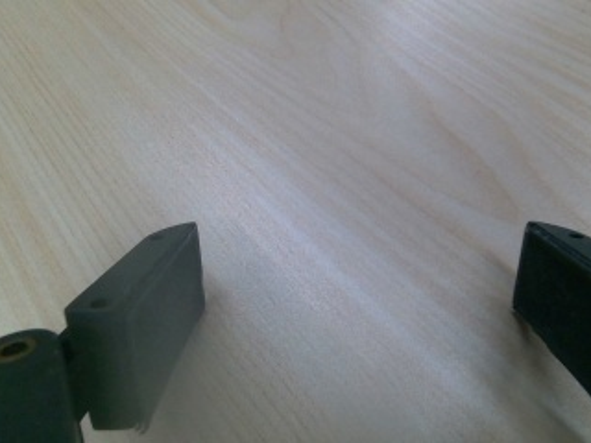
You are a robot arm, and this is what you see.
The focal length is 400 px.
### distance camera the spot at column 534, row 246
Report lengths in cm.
7.8 cm.

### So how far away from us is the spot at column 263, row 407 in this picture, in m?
0.093 m.

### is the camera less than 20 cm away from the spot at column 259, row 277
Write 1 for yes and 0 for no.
1

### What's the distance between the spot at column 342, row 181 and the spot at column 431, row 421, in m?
0.067 m.

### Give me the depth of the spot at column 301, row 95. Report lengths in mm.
138 mm.

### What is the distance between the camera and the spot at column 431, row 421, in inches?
3.4 in.

